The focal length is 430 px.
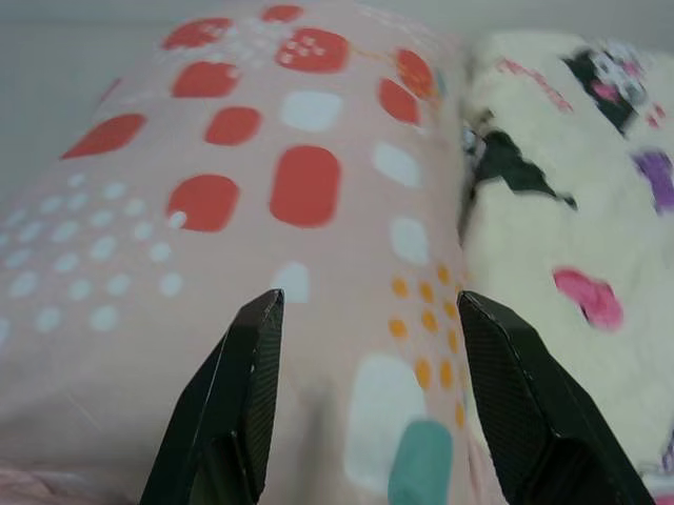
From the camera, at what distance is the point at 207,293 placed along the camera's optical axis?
0.231m

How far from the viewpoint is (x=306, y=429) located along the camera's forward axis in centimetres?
21.6

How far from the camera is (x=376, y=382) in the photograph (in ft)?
0.754

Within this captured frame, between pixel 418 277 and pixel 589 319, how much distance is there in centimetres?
19.1

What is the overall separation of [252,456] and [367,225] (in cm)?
21.6

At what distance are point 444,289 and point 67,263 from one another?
0.235 m

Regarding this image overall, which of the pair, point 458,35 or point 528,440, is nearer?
point 528,440

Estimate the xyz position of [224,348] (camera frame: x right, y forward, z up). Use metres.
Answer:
(-0.023, 0.083, -0.021)

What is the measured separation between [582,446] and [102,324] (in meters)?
0.225

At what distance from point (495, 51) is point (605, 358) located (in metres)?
0.537

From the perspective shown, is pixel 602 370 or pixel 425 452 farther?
pixel 602 370

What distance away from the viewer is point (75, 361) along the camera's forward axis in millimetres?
212

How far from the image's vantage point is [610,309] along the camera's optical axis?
0.374 metres

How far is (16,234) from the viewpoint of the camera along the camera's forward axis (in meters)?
0.253

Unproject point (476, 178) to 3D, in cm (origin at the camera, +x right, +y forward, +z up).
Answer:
(15.4, 48.0, 7.5)

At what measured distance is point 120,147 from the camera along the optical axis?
0.971ft

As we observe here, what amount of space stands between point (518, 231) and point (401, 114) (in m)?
0.170

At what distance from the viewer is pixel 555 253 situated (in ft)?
1.344

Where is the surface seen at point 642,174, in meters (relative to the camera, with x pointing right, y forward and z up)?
(0.384, 0.535, 0.089)

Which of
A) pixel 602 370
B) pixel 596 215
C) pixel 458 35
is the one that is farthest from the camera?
pixel 458 35

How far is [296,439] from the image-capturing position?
21.5 centimetres

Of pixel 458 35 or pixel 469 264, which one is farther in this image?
pixel 458 35

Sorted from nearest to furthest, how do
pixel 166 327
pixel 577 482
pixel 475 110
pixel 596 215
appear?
pixel 577 482 → pixel 166 327 → pixel 596 215 → pixel 475 110
